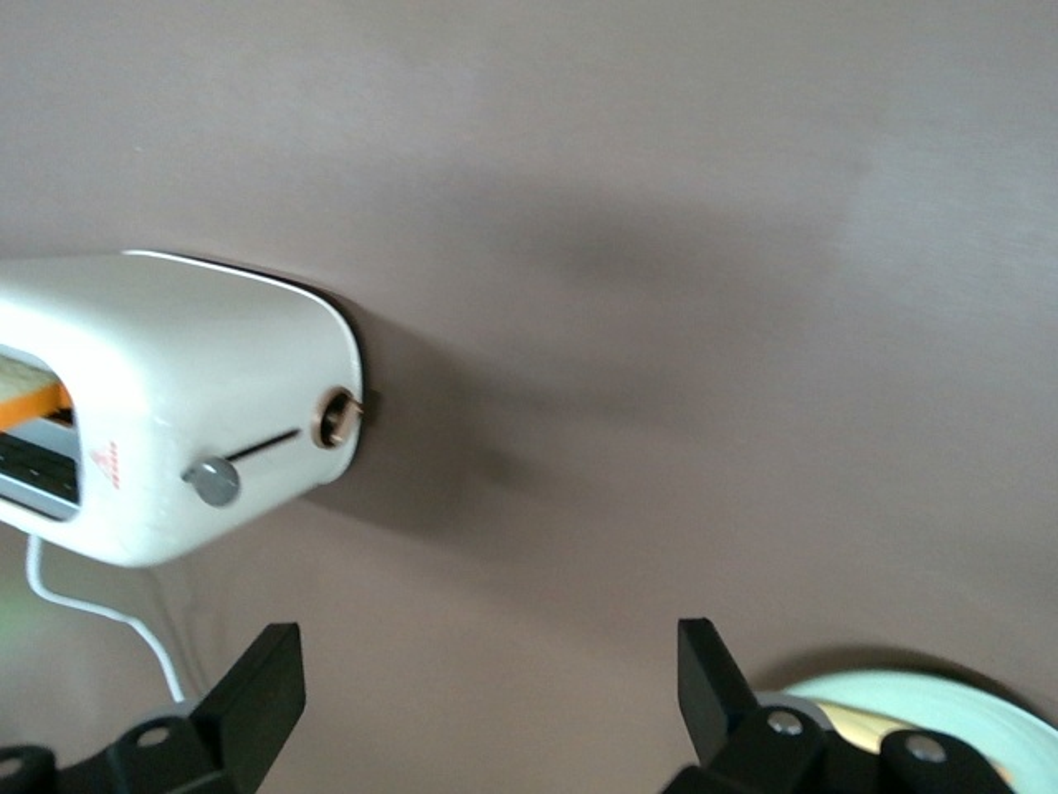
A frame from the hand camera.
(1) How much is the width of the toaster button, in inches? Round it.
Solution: 1 inch
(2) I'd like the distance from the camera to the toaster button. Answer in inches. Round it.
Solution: 12 inches
